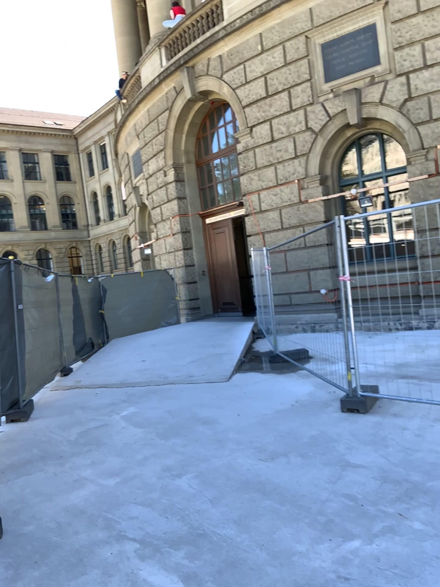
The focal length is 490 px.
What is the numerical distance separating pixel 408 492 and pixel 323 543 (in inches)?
31.2

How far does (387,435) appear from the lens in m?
4.07

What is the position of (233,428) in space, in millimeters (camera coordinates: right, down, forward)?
(122, 1300, 4656)

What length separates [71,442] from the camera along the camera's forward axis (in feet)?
15.4

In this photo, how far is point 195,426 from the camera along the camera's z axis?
485cm

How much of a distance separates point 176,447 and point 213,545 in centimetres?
171

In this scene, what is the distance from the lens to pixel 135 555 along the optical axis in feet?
8.66

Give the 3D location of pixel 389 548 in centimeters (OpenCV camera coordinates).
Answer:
(85, 129, 247)

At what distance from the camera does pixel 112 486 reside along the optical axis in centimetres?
360

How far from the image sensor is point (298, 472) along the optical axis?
352 centimetres

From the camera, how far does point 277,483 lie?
336 centimetres

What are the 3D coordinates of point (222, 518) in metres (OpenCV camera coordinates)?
(0.01, 1.36, 2.94)

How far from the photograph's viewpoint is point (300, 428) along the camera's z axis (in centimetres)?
447

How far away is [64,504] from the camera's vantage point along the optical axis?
336 centimetres
